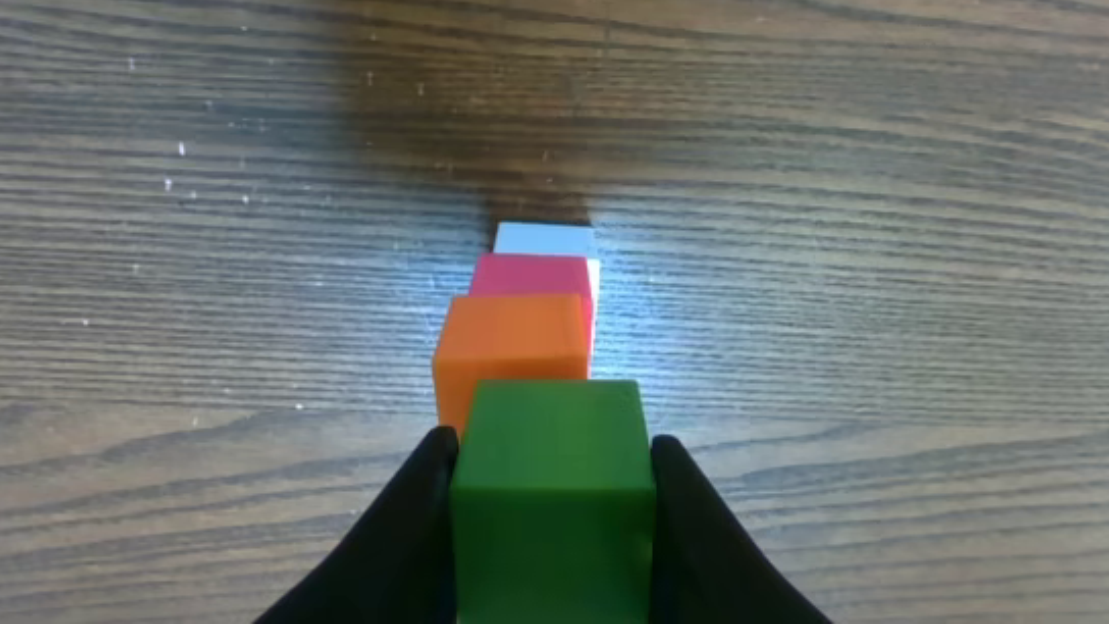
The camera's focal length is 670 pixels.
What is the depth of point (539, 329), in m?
0.120
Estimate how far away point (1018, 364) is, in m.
0.202
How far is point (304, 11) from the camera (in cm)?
16.4
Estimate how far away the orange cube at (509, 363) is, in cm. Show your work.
Physical size ≈ 2.6 cm
Opposite edges: (433, 365), (588, 361)
Size in pixels = √((588 − 433)² + (365 − 361)²) = 155 px
Depth = focal length × physical size / size in pixels = 670 × 2.6 / 155 = 11.2 cm
